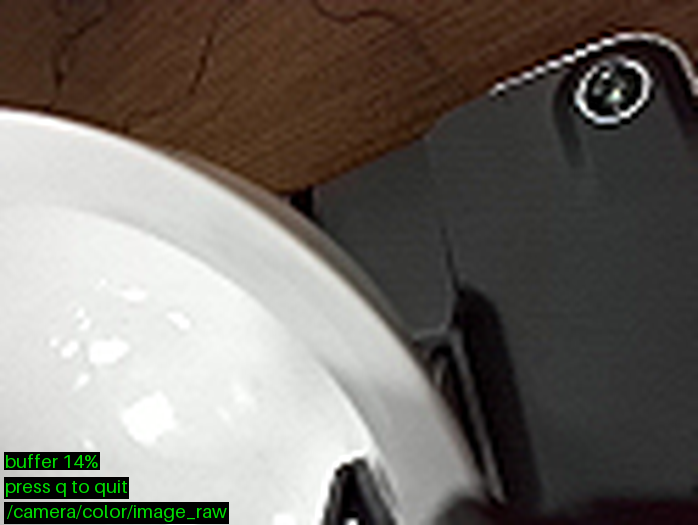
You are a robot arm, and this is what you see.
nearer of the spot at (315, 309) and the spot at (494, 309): the spot at (315, 309)
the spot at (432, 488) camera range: 4.4 in
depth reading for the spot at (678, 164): 15.9 in
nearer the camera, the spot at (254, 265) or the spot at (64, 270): the spot at (254, 265)
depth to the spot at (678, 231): 15.7 in
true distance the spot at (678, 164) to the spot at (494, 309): 7.2 in
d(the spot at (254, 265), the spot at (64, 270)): 2.7 in
